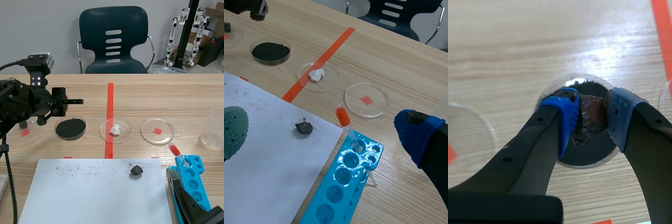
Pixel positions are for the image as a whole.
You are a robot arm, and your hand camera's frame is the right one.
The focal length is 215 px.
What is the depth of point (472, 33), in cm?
22.4
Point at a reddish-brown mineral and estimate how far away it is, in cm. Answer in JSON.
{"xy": [592, 119], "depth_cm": 14.6}
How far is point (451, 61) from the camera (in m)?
0.22
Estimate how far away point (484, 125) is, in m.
0.20
